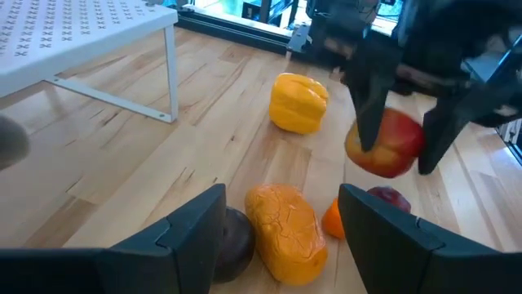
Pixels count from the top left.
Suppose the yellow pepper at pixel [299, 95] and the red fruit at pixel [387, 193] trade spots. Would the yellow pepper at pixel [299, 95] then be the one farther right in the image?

yes

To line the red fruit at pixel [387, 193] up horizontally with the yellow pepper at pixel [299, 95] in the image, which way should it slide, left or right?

left

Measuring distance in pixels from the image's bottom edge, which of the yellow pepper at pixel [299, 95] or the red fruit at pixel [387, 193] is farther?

the yellow pepper

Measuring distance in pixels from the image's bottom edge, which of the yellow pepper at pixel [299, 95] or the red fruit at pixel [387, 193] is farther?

the yellow pepper

